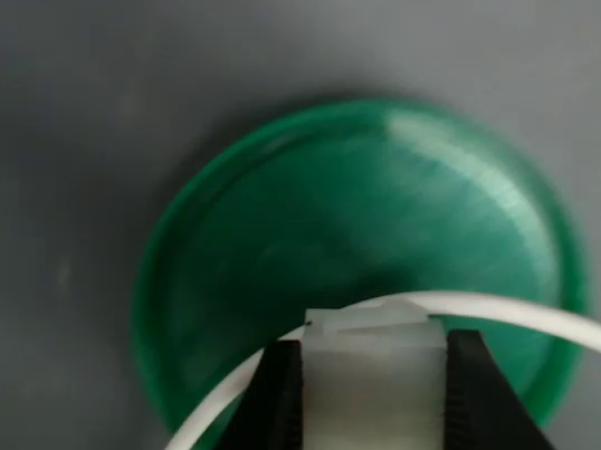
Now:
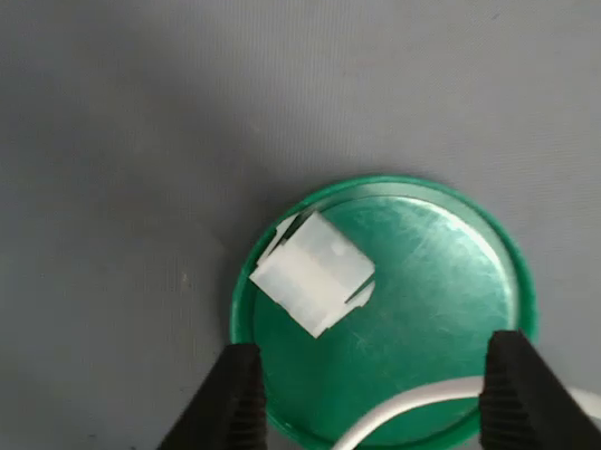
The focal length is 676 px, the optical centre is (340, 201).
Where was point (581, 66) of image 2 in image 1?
out of view
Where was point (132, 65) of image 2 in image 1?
out of view
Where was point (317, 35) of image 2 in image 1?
out of view
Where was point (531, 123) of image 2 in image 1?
[554, 4]
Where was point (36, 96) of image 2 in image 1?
out of view
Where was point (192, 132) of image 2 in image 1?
[42, 49]
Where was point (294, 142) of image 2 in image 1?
[200, 56]
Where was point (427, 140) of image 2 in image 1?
[400, 40]
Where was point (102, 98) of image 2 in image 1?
out of view
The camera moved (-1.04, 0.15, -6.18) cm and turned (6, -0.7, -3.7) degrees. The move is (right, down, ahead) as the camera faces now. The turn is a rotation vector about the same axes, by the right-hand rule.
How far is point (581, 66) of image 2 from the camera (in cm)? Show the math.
In image 1: out of view, so can't triangulate
Depth by eye ≈ 18.9 cm
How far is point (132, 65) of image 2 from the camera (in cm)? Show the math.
In image 1: out of view, so can't triangulate
Depth by eye ≈ 18.7 cm
